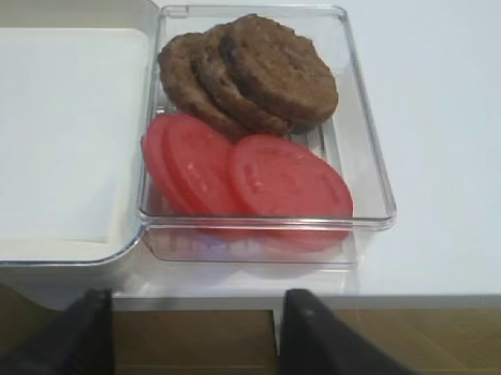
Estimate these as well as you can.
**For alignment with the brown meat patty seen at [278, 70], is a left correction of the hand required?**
No.

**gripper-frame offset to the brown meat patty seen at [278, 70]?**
Right 5.2cm; up 3.4cm; forward 24.2cm.

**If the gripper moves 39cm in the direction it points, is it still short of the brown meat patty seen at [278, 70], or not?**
No.

